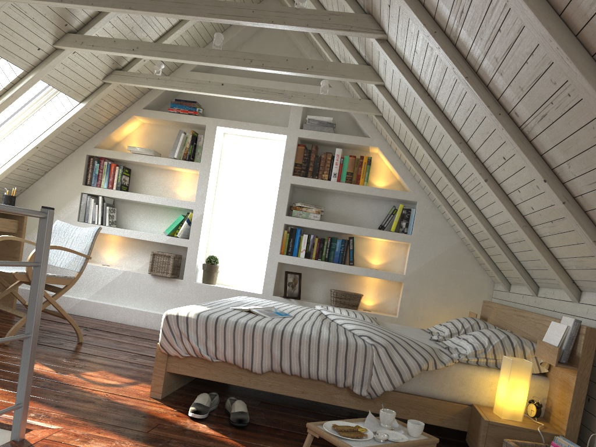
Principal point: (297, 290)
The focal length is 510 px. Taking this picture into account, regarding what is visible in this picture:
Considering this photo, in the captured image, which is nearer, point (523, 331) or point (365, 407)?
point (365, 407)

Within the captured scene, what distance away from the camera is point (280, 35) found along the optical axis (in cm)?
438

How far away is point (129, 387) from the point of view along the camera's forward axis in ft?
8.58

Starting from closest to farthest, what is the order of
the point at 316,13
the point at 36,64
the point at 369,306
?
the point at 316,13
the point at 36,64
the point at 369,306

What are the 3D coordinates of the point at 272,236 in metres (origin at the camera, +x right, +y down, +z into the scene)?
(-0.21, -0.44, 4.24)

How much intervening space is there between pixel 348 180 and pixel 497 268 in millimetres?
1371

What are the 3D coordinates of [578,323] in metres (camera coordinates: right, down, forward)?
(1.12, 0.13, 2.03)

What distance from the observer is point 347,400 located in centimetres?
239

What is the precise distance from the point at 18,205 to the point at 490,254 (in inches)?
157

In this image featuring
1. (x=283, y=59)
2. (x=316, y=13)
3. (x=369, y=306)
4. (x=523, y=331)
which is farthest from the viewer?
(x=369, y=306)

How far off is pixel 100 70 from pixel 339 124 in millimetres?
1895

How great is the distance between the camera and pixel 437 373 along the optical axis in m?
2.32

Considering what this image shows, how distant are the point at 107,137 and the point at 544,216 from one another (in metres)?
3.68

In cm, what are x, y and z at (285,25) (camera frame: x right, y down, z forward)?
(-6, -126, 245)

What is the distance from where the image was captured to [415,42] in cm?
213

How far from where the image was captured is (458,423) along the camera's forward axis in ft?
7.61

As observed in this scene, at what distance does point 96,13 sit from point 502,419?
3315 mm

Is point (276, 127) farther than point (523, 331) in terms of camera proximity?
Yes

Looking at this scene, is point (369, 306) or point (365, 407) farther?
point (369, 306)

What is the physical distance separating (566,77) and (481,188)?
4.71 ft

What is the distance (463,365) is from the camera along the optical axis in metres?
2.31

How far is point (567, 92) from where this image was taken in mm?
1384

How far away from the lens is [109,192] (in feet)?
14.6
